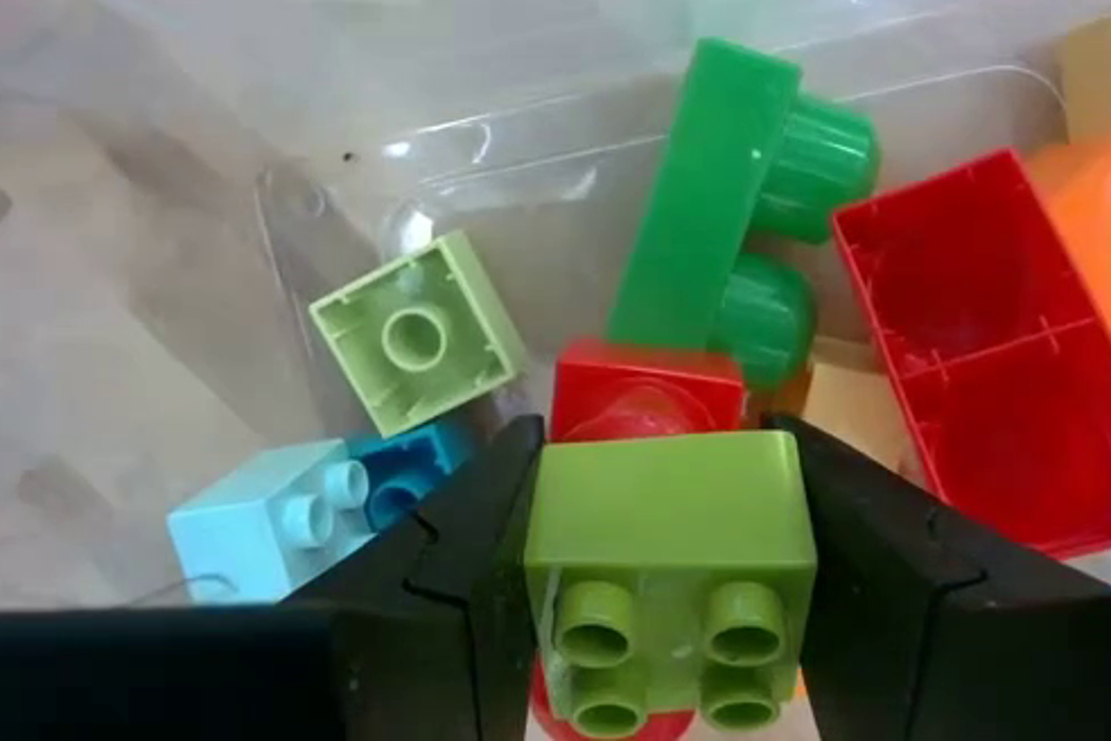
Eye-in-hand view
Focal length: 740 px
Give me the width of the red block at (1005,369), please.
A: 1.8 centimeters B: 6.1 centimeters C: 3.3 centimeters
C: 3.3 centimeters
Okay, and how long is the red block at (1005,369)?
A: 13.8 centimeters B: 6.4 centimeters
B: 6.4 centimeters
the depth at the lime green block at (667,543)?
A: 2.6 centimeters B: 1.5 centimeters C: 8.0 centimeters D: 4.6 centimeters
C: 8.0 centimeters
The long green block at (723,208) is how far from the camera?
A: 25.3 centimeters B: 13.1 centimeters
B: 13.1 centimeters
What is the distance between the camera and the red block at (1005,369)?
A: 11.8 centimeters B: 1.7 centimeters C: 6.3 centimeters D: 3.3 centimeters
A: 11.8 centimeters
